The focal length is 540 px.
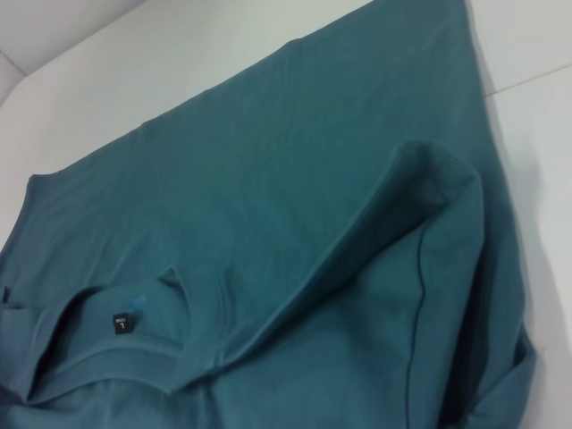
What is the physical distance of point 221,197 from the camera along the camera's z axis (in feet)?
1.43

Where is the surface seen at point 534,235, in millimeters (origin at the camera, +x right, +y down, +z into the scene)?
(117, 9, 264)

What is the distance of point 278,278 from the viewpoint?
336 mm

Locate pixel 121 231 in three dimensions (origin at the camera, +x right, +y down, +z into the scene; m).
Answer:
(-0.152, 0.013, 0.487)

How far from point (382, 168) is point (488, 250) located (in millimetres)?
105

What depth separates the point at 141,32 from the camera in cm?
86.0

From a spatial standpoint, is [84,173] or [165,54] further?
[165,54]

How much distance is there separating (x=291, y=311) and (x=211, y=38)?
47.5cm

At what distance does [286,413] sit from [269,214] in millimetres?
154

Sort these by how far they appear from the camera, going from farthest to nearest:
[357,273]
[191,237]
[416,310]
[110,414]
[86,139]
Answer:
[86,139]
[191,237]
[110,414]
[357,273]
[416,310]

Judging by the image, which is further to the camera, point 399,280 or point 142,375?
point 142,375

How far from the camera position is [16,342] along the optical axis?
46.2 cm

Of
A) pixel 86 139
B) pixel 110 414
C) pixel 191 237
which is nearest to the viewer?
pixel 110 414

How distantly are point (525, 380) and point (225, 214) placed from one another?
9.93 inches

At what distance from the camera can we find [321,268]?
304mm

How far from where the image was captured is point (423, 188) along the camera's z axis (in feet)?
0.98

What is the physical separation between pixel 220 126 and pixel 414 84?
197 millimetres

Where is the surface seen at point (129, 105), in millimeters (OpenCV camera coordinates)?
(-204, -140, 685)

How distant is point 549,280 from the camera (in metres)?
0.25

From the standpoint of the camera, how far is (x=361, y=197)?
34.4 centimetres

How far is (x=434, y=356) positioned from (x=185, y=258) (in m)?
0.22

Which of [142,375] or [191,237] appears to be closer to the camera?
[142,375]

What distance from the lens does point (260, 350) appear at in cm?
30.3
